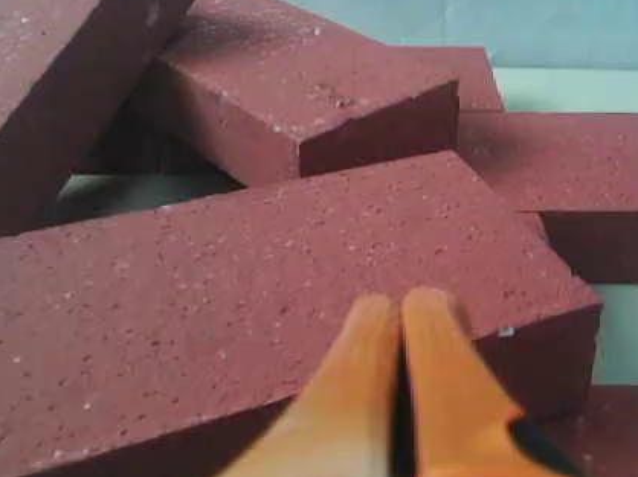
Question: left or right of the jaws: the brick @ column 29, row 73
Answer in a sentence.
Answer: From the hand's current position, the brick @ column 29, row 73 is to the left.

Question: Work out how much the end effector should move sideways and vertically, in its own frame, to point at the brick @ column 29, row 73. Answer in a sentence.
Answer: To center the brick @ column 29, row 73 on the tool axis, the gripper moves 193 millimetres left and 29 millimetres down.

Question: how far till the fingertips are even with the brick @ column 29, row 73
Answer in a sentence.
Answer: Moving straight along its axis, the tool tip reaches the level of the brick @ column 29, row 73 after 282 millimetres.

